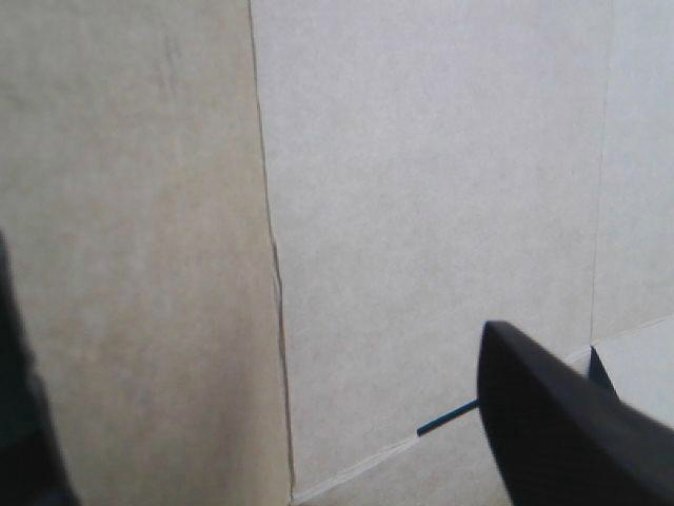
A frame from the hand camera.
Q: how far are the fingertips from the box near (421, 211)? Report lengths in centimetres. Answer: The straight-line distance between the gripper tips and the box near (421, 211) is 9.2 centimeters.
